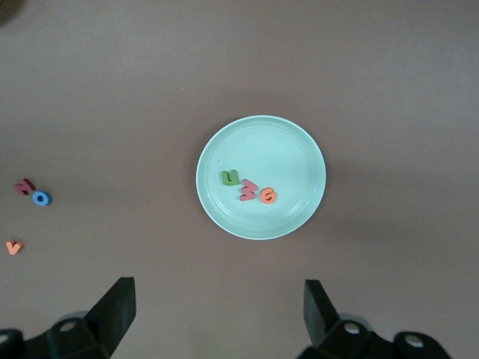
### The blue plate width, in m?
Roughly 0.197 m.

